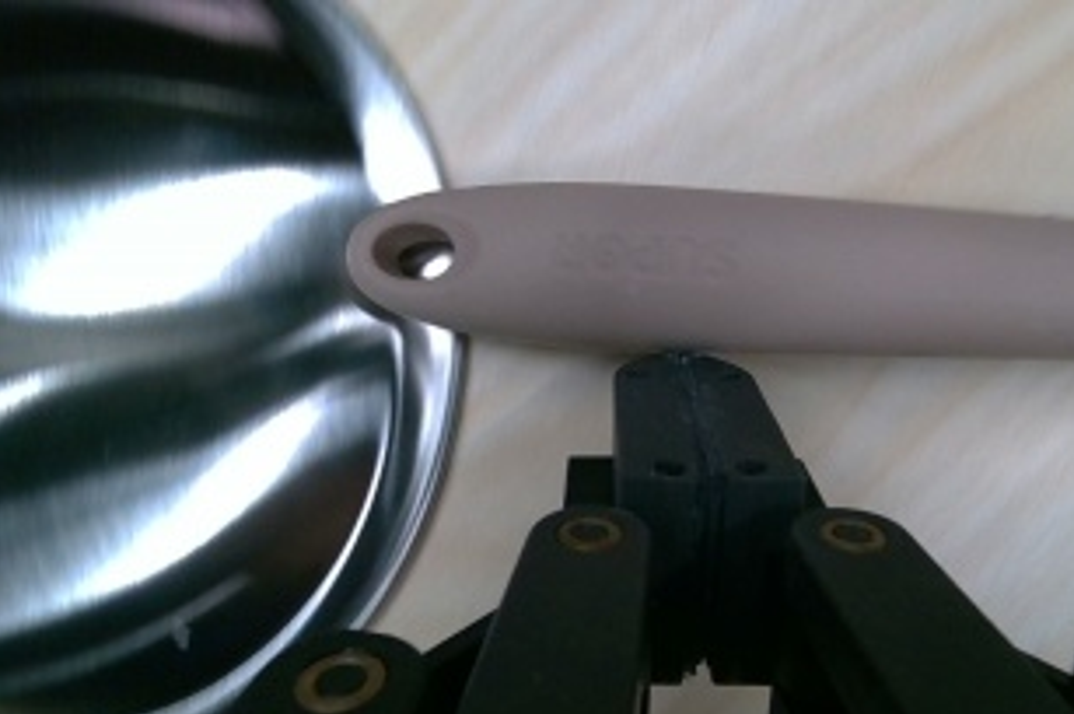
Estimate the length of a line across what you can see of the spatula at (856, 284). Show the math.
Physical size: about 1.9 cm
Opposite edges: (856, 352), (858, 205)
Apparent size = sqrt((858 - 856)^2 + (352 - 205)^2) = 147 px
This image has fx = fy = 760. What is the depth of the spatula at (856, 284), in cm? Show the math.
Depth = focal length * physical size / apparent size = 760 * 1.9 / 147 = 9.8 cm
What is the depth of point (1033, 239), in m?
0.098
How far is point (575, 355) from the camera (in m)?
0.116
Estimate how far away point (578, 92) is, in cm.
11.5
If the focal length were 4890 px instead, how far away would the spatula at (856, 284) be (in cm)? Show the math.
Depth = focal length * physical size / apparent size = 4890 * 1.9 / 147 = 63.2 cm
